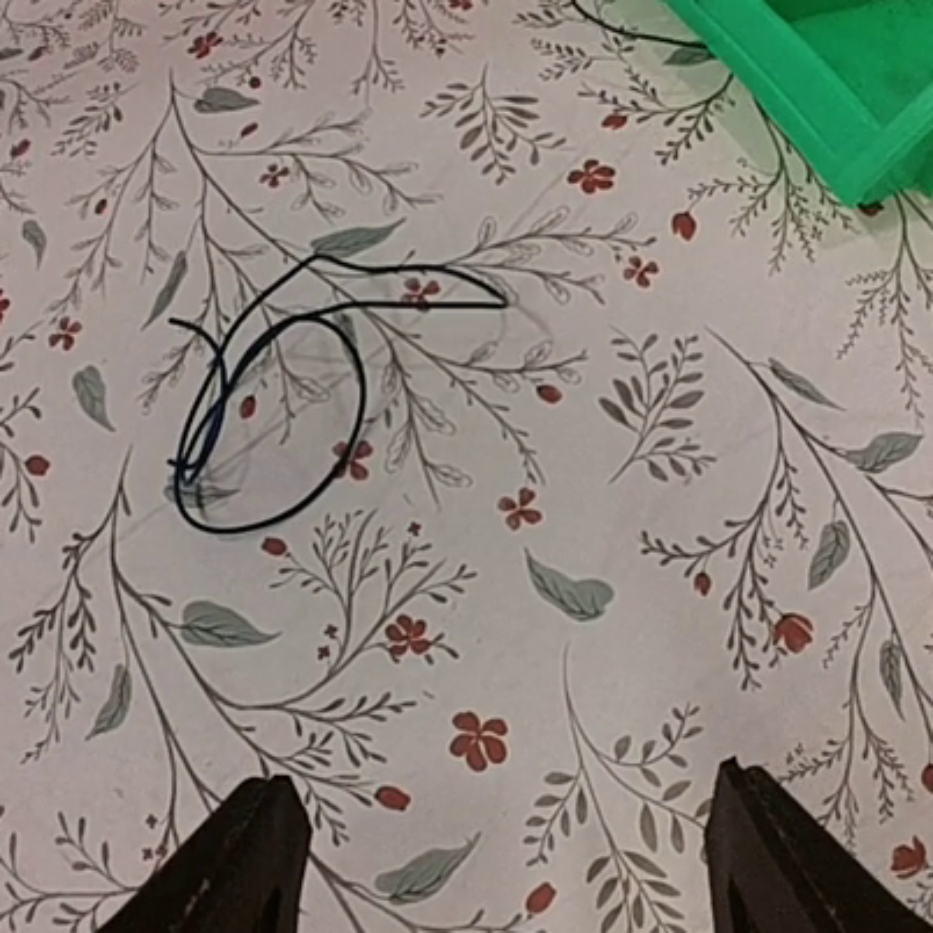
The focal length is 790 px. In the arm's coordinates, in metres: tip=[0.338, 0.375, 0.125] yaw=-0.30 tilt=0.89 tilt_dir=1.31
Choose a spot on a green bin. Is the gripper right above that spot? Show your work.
Green bin: pixel (917, 19)
Going straight down, the gripper lands at: (527, 788)
Offset right in the image ~ 0.204 m
Offset up in the image ~ 0.305 m
Image right, in the arm's axes = (cos(yaw), sin(yaw)) = (cos(-0.30), sin(-0.30)) = (0.955, -0.296)
Image up, in the arm's axes = (-sin(yaw), cos(yaw)) = (0.296, 0.955)
Move = offset right * image right + offset up * image up = 0.204 * (0.955, -0.296) + 0.305 * (0.296, 0.955) = (0.285, 0.231) m
Target = tip + move = (0.338, 0.375) + (0.285, 0.231) = (0.623, 0.606) m
Length of the move = sqrt(0.285**2 + 0.231**2) = 0.367 m
Lined up (within 0.02 m)? 0.367 >= 0.02, so no
